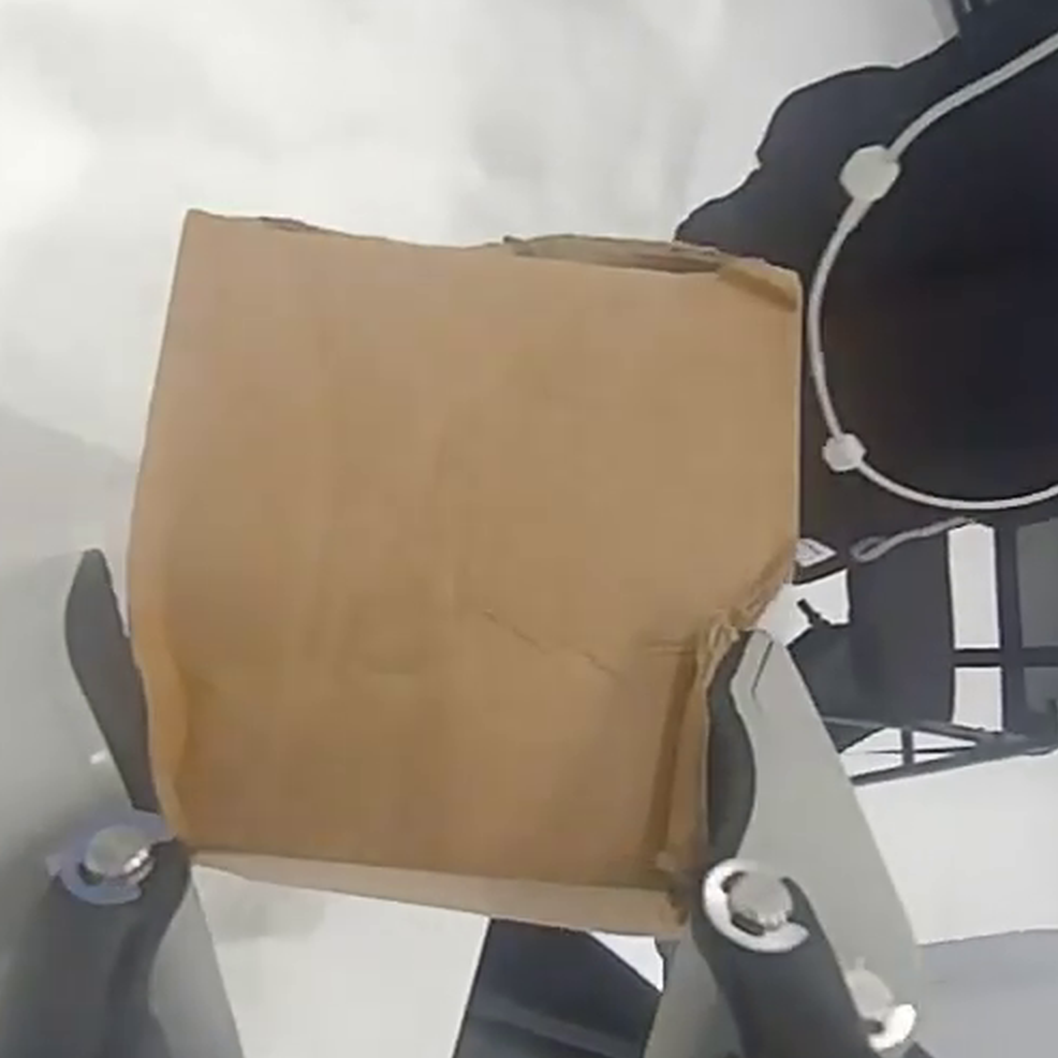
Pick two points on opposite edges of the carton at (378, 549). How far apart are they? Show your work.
Physical span ≈ 7.8 cm
Endpoints: (134, 512), (759, 608)
Apparent span = √((759 - 134)² + (608 - 512)²) = 632 px
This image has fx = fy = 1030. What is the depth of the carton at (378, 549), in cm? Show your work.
Depth = focal length × physical span / apparent span = 1030 × 7.8 / 632 = 12.7 cm
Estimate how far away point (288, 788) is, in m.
0.118
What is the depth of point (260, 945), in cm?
22.0
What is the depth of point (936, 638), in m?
1.626
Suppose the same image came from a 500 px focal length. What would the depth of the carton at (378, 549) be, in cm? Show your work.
Depth = focal length × physical span / apparent span = 500 × 7.8 / 632 = 6.2 cm
